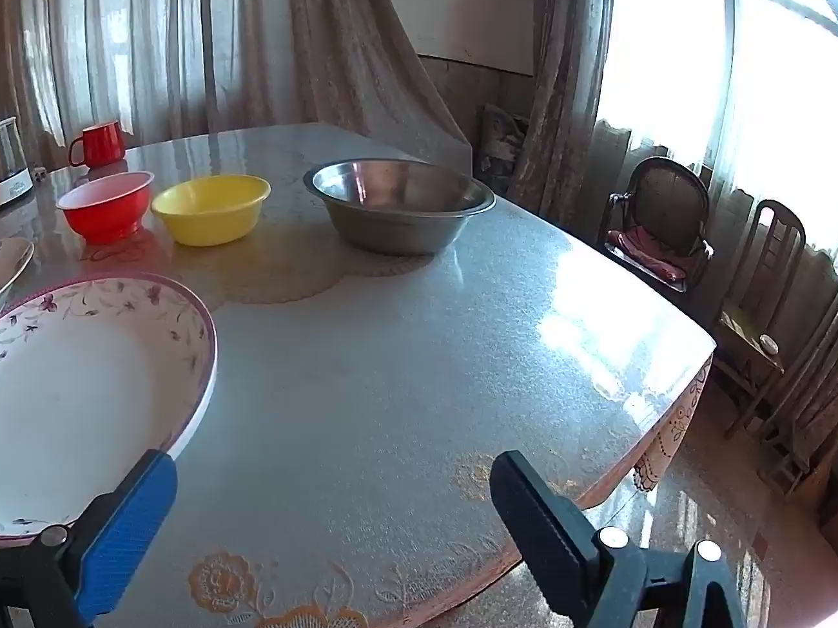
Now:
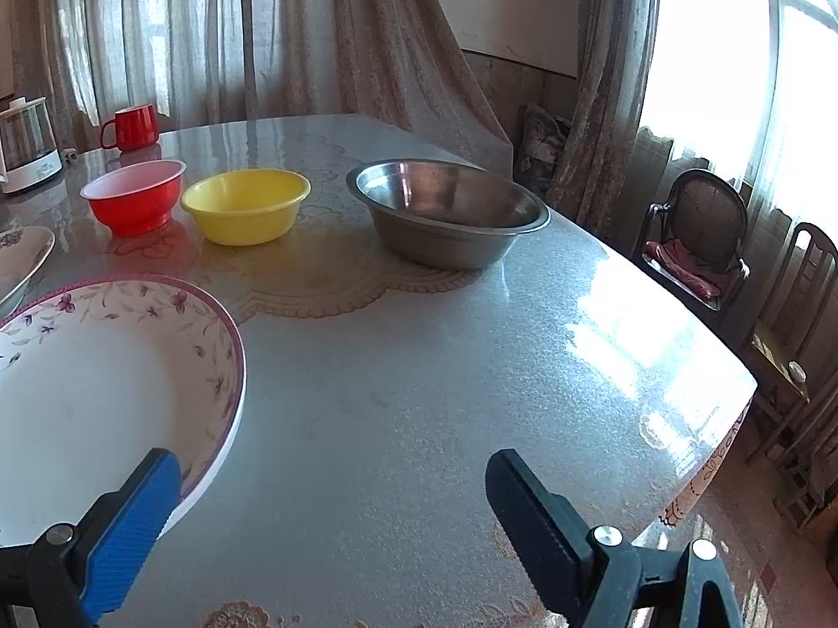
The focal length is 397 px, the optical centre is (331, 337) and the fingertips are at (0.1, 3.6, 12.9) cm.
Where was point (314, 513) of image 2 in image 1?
[286, 468]
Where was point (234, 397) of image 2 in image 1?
[207, 370]
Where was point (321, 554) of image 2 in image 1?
[295, 503]
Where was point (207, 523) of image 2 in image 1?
[187, 483]
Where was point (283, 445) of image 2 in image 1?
[255, 411]
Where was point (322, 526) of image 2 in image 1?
[294, 479]
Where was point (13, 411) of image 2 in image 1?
[2, 404]
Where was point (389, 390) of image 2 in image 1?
[352, 361]
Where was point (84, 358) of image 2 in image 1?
[68, 350]
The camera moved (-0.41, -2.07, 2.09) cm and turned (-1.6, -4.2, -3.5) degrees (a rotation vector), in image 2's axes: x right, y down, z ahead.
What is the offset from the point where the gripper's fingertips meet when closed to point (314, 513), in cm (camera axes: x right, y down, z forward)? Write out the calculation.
Match in image 1: (286, 468)
Lens distortion: too large to triangulate
Depth: about 15.8 cm
Right of the camera: about -0.7 cm
Down from the camera: about 7.6 cm
From the fingertips = (right, down, depth) - fingertips = (-0.7, 7.6, 15.8) - (0.1, 3.6, 12.9) = (-0.8, 4.0, 2.9) cm
Is that point where the fingertips would close? no
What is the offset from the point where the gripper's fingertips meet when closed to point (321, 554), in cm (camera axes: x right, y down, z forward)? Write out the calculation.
Match in image 1: (295, 503)
Lens distortion: too large to triangulate
Depth: about 14.4 cm
Right of the camera: about -0.4 cm
Down from the camera: about 8.8 cm
From the fingertips = (right, down, depth) - fingertips = (-0.4, 8.8, 14.4) - (0.1, 3.6, 12.9) = (-0.5, 5.2, 1.5) cm
Is that point where the fingertips would close? no
